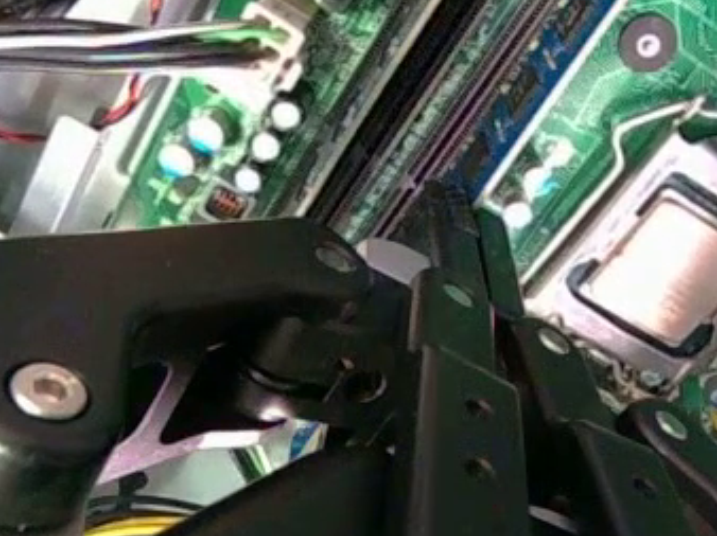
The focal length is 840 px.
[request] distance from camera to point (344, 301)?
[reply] 114mm
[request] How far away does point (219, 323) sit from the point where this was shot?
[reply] 102mm
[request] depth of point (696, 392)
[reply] 212mm
